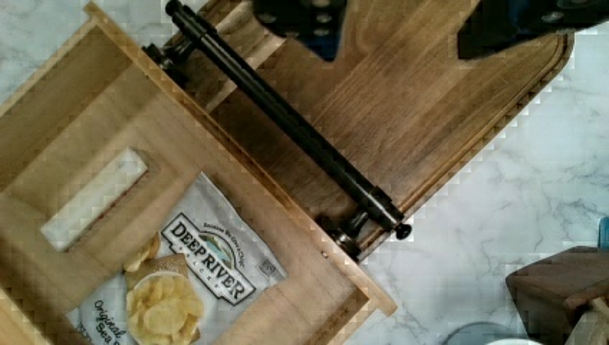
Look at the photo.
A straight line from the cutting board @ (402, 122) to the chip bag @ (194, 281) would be 255 millimetres long.
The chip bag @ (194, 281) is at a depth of 398 millimetres.
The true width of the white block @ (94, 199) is 28 millimetres.
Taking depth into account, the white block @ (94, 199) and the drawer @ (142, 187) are 48 millimetres apart.
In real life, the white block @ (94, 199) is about 114 millimetres long.
